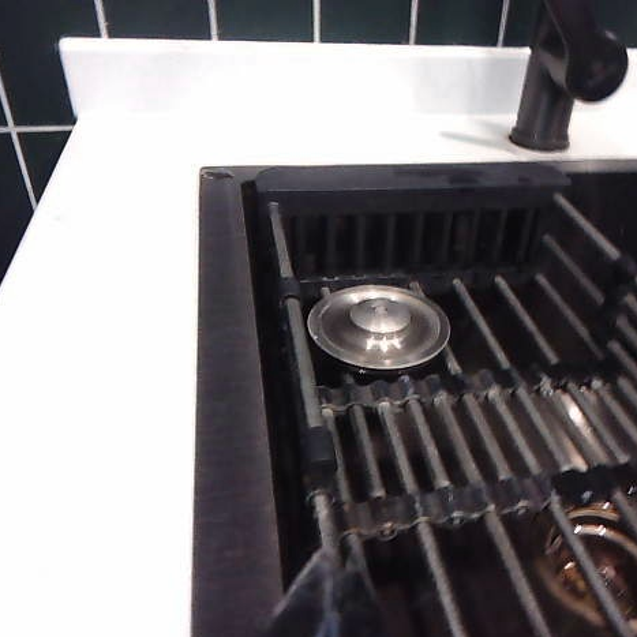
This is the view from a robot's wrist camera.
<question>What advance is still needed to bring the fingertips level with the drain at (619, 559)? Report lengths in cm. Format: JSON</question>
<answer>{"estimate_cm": 25.5}</answer>
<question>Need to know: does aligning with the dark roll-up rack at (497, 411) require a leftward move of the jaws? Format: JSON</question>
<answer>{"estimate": false}</answer>
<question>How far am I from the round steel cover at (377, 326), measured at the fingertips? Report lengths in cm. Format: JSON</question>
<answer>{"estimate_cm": 27.2}</answer>
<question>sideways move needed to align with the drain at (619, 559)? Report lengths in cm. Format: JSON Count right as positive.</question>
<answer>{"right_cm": 16.9}</answer>
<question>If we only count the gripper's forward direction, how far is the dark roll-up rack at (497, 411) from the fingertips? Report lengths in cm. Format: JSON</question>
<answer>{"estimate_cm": 21.1}</answer>
